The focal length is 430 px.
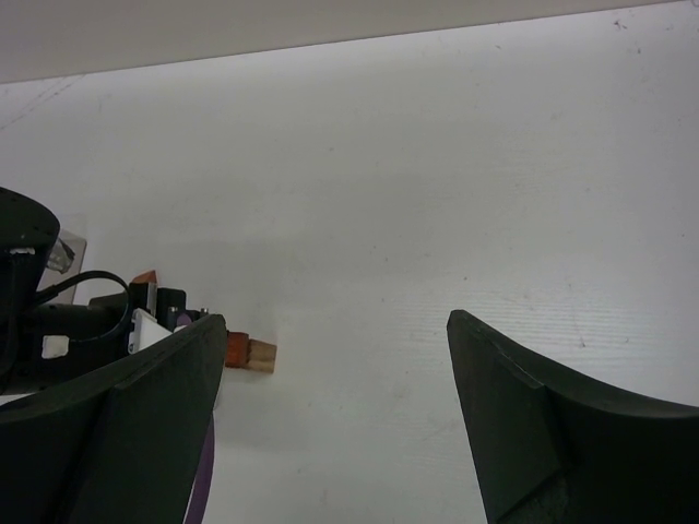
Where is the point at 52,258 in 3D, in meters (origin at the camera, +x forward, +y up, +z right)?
(0.227, 0.004, -0.159)

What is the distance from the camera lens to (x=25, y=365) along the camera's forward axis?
0.24 metres

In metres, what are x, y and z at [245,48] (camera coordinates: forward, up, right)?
(0.588, 0.298, -0.146)

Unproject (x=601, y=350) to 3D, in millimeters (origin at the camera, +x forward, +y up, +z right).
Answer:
(395, -79, 230)

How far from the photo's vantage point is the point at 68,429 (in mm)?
66

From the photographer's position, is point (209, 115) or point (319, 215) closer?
point (319, 215)

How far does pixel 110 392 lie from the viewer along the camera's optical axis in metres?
0.08

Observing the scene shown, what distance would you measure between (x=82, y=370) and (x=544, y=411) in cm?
28.0

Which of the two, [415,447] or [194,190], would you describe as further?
[194,190]

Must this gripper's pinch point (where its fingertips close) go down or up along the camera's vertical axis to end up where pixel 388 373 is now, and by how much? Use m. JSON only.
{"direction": "down", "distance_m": 0.090}

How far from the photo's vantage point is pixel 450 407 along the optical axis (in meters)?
0.41

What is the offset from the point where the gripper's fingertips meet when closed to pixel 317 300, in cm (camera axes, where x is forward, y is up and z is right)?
(32.0, -2.0, -3.2)

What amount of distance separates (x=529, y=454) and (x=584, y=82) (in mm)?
513

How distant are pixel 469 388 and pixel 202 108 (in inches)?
22.67

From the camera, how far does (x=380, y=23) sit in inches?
21.07

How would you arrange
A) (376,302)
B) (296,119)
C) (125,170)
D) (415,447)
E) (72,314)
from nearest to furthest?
(72,314) → (415,447) → (376,302) → (296,119) → (125,170)

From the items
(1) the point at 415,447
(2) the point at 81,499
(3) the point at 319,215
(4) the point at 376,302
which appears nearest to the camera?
(2) the point at 81,499

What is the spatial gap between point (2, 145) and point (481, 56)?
706mm

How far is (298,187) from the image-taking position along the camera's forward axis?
516mm

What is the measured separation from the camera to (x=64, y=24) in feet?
1.87

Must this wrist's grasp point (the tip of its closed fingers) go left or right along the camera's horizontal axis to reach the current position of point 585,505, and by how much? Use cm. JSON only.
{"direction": "right", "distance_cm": 4.2}

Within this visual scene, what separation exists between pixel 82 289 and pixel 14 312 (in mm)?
357

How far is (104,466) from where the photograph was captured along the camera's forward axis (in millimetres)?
76

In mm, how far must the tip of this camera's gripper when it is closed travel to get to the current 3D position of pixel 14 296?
181

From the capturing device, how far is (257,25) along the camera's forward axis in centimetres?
55.1

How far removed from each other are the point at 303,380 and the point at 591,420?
407mm

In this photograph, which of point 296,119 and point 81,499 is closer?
point 81,499
